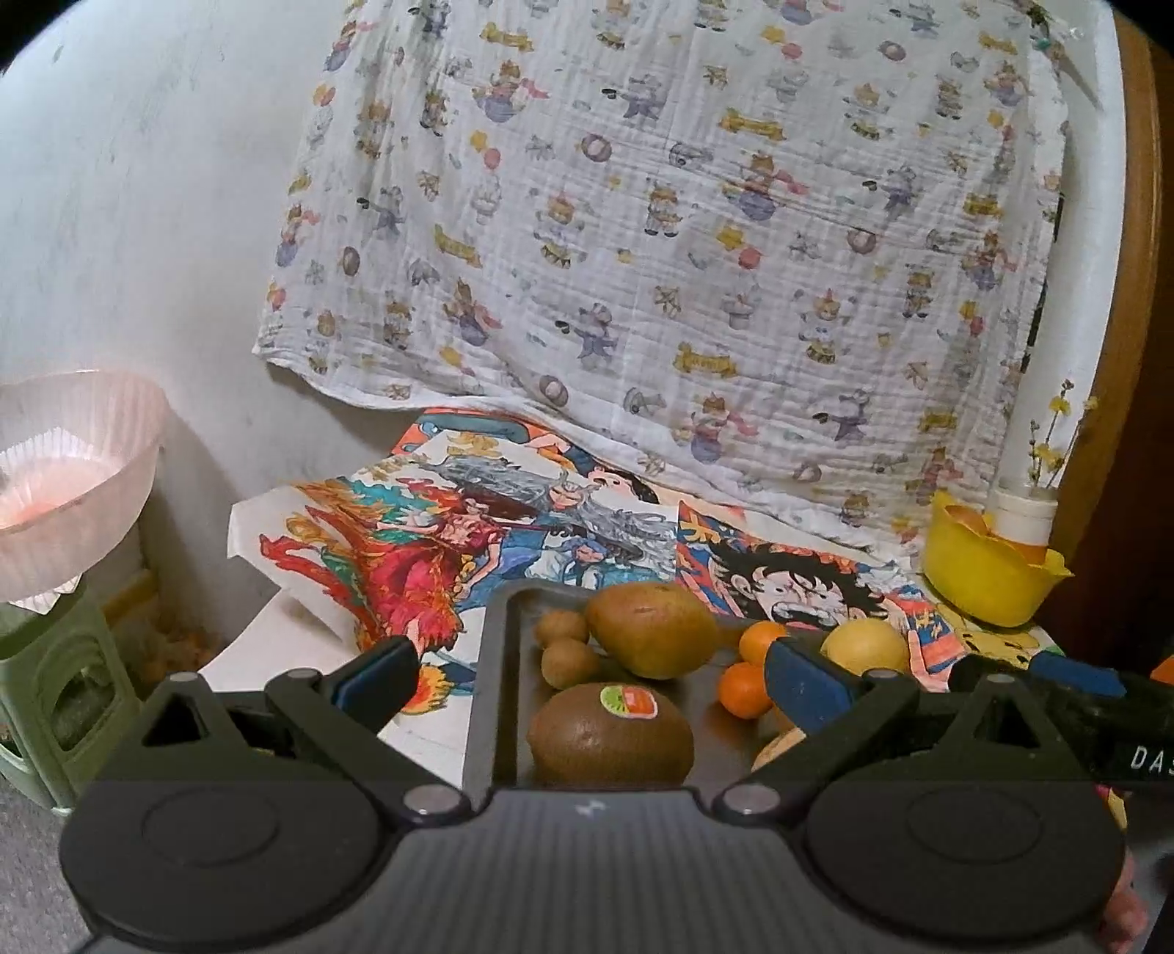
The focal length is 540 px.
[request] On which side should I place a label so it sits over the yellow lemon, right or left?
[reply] Right.
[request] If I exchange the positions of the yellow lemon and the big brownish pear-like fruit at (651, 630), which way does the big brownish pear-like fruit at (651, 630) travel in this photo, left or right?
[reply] Right.
